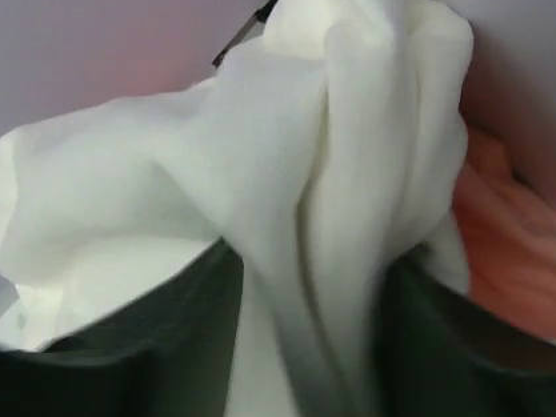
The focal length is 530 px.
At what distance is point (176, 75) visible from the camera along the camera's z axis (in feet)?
1.107

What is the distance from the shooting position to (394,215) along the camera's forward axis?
12.6cm

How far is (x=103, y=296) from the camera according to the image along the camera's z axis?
0.546 ft

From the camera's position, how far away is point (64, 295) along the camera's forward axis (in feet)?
0.586

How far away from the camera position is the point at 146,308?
94 mm

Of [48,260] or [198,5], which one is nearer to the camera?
[48,260]

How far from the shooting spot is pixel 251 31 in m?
0.345

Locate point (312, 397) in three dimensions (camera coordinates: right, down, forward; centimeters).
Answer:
(0.8, 4.5, 12.6)

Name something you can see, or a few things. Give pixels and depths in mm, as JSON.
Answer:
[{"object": "cream-white t-shirt", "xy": [324, 137], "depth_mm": 127}]

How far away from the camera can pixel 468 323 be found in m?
0.084

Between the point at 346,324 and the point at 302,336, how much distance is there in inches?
0.43

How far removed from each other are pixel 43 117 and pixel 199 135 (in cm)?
20.9

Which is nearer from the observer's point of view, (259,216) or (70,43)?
(259,216)

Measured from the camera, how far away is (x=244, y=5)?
1.078ft

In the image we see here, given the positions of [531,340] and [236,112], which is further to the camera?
[236,112]

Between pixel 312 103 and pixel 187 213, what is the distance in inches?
1.85

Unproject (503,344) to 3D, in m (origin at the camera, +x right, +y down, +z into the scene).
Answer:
(0.032, 0.019, 0.073)

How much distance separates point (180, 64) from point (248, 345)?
0.795 ft
